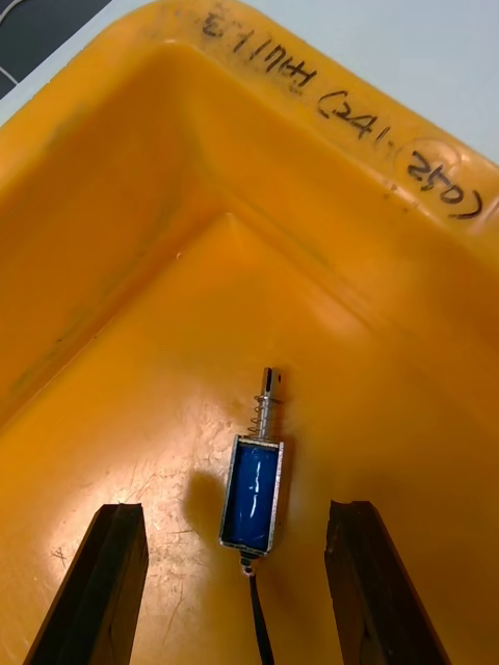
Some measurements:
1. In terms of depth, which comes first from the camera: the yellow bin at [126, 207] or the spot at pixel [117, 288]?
yellow bin at [126, 207]
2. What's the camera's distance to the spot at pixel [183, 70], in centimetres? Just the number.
9.6
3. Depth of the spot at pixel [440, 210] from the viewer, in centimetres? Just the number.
7.2
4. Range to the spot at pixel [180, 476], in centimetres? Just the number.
13.3
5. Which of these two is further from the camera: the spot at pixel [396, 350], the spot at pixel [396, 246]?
spot at pixel [396, 350]
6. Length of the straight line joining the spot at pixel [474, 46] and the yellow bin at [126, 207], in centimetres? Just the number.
15.2
